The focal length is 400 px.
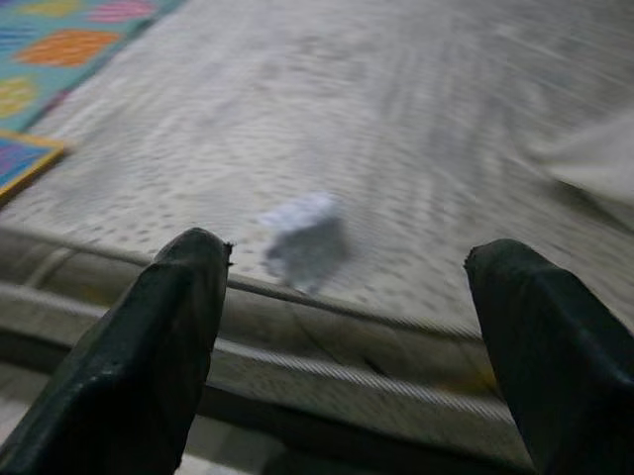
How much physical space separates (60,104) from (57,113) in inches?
0.97

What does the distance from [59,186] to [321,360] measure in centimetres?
36.4

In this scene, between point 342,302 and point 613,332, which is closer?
point 613,332

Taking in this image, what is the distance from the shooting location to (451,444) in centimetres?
44.2

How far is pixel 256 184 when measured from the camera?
1.528ft

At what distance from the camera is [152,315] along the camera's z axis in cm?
6.3

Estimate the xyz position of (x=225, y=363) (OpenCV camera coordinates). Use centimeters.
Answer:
(-9.8, 13.9, 44.1)

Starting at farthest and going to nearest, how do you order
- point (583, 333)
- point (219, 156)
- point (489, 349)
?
point (219, 156) > point (489, 349) > point (583, 333)

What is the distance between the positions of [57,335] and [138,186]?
244 mm

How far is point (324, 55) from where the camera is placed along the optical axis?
686 millimetres

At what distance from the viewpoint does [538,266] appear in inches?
3.07

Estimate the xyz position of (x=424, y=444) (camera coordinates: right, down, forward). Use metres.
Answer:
(0.126, 0.240, 0.465)

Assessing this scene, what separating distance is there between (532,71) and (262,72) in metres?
0.43

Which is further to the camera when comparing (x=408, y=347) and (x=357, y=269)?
(x=357, y=269)

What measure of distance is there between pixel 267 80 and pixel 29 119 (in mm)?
341

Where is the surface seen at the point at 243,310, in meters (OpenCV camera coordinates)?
(-0.067, 0.069, 0.374)

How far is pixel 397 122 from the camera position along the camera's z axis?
21.54 inches

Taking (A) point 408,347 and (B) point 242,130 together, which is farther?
(B) point 242,130

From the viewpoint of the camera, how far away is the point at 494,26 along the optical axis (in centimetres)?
77.4

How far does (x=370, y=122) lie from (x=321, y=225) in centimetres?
25.5

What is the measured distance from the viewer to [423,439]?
454mm

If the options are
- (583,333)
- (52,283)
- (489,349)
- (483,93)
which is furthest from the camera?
(483,93)

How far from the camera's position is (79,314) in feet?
1.49
